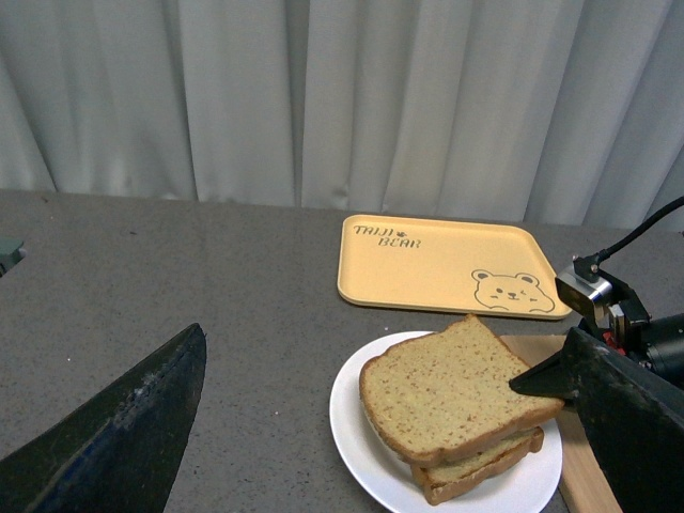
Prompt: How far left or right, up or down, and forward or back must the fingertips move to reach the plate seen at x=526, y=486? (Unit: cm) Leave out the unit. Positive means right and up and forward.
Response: (13.5, -25.1, 12.0)

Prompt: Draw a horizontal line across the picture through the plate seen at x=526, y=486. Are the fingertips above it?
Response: yes

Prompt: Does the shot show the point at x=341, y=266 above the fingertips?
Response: yes

